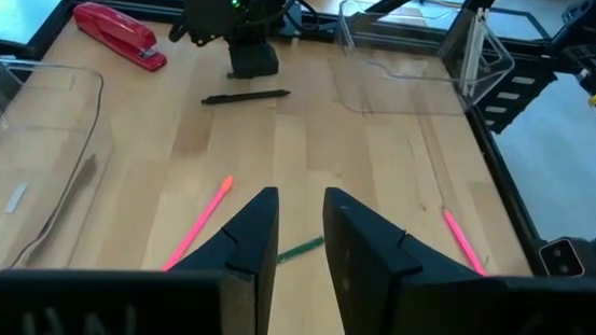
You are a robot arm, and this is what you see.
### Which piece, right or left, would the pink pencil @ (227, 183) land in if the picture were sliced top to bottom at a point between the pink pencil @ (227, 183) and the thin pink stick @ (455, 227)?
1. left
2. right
1. left

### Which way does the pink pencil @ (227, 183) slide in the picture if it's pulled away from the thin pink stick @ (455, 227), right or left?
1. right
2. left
2. left

